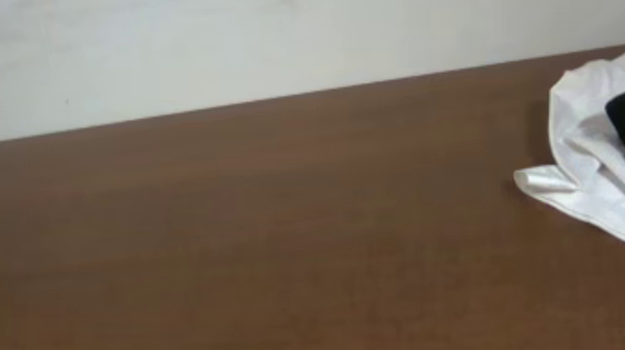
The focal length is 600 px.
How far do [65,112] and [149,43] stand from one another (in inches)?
5.36

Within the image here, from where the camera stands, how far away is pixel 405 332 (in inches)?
13.16

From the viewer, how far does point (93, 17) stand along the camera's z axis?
0.602m

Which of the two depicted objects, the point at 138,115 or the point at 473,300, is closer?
the point at 473,300

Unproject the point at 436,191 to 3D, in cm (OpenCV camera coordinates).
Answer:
(8.9, 1.2, 44.4)

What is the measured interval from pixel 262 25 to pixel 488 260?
1.120ft

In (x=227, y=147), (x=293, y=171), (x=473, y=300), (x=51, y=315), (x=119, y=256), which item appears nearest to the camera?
(x=473, y=300)

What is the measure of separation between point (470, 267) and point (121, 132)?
0.423 metres

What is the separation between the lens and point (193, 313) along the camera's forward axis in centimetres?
37.6

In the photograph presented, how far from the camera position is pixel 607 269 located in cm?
34.9

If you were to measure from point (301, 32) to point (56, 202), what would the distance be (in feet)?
0.940

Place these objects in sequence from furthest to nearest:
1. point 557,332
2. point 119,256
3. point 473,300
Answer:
1. point 119,256
2. point 473,300
3. point 557,332

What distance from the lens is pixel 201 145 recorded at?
22.81 inches

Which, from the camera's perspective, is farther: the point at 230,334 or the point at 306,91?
the point at 306,91

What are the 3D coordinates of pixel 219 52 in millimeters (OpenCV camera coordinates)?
(-97, -127, 617)

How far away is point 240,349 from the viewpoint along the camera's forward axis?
0.345m

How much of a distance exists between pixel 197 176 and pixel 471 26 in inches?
11.85

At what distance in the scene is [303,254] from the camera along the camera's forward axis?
0.409 metres

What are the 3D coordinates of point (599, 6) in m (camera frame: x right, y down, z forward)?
(0.268, -0.158, 0.576)

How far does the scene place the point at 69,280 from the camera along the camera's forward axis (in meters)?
0.429

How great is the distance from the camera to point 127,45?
2.021 feet

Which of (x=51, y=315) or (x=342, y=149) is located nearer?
(x=51, y=315)

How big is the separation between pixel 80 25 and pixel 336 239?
0.376 metres
